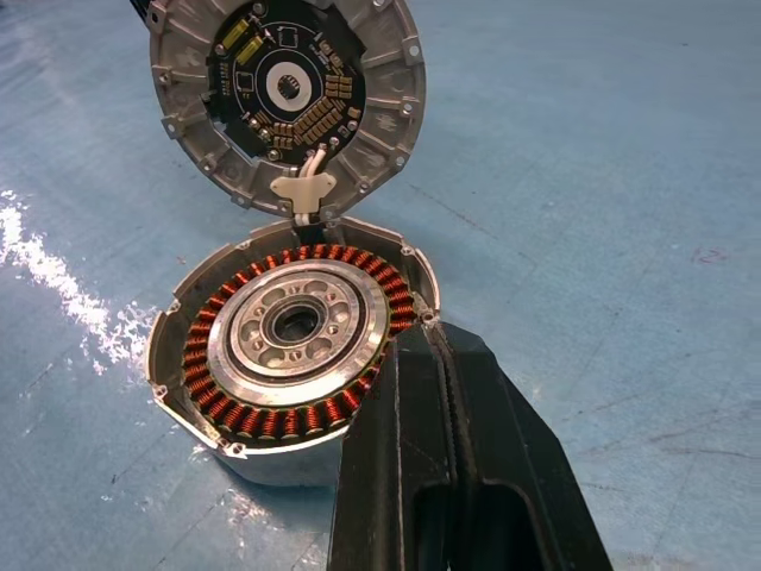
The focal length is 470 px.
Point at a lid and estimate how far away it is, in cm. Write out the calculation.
Position in the image: (291, 100)
Edges: (163, 111), (422, 111)
Apparent size = 422 − 163 = 259 px
True size ≈ 9.3 cm
Distance from the camera = focal length × true size / apparent size = 470 × 9.3 / 259 = 16.9 cm
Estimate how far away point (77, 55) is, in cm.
46.6
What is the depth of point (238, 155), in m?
0.17
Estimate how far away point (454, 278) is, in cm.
19.5
